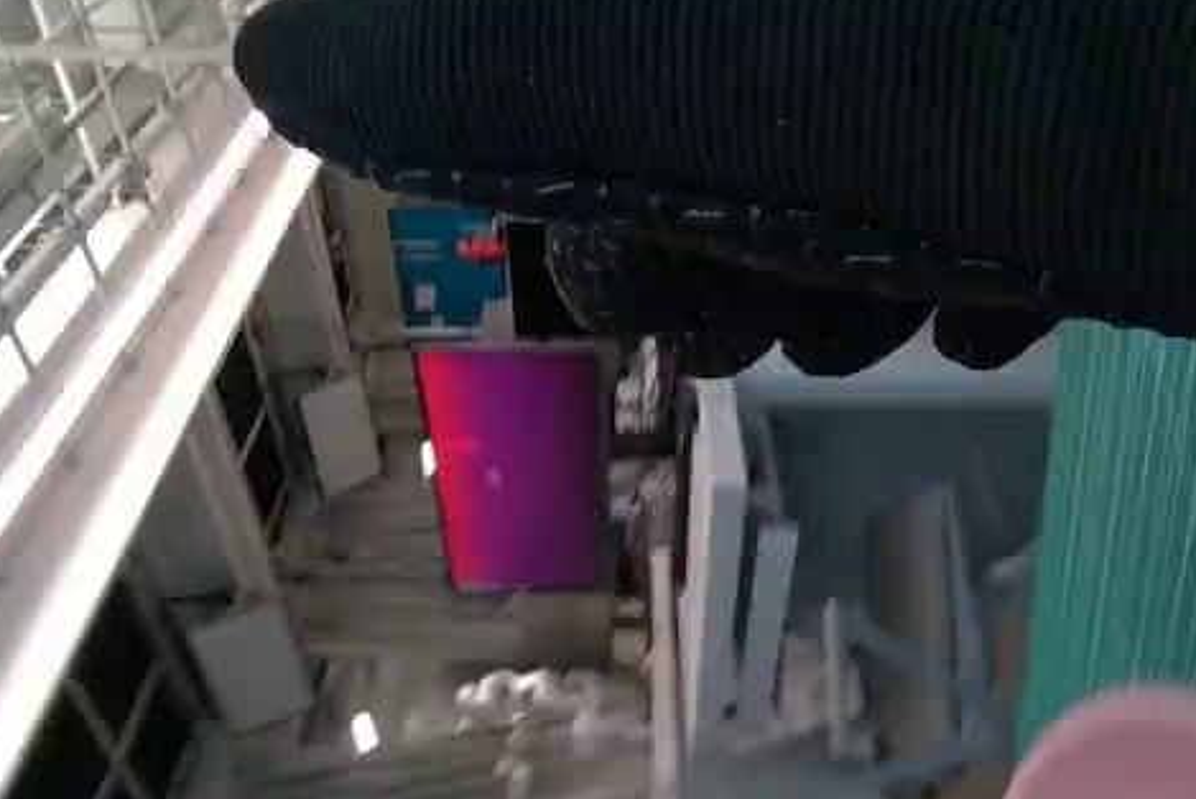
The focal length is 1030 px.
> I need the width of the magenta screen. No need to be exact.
Somewhere near 32 cm.
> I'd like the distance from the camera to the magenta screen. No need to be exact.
About 190 cm from the camera.
